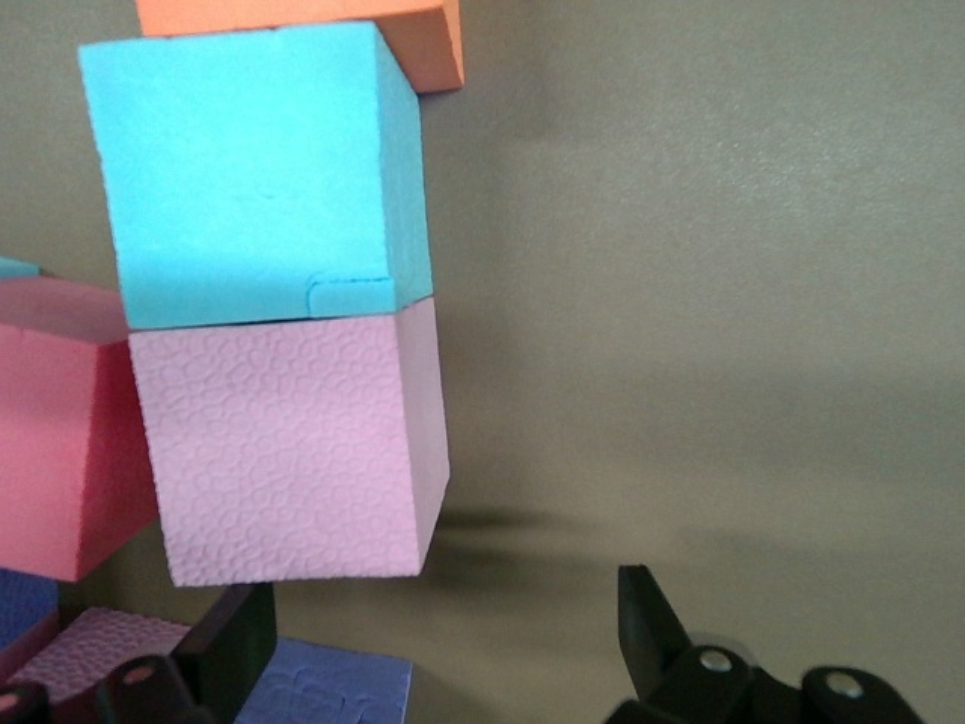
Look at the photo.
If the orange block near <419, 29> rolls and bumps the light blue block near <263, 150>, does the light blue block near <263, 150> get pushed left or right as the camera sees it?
Left
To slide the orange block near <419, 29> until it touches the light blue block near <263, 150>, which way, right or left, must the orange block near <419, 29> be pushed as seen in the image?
Left
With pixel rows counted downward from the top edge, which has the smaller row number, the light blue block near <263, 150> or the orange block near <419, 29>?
The orange block
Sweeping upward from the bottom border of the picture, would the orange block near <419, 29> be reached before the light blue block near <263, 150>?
No
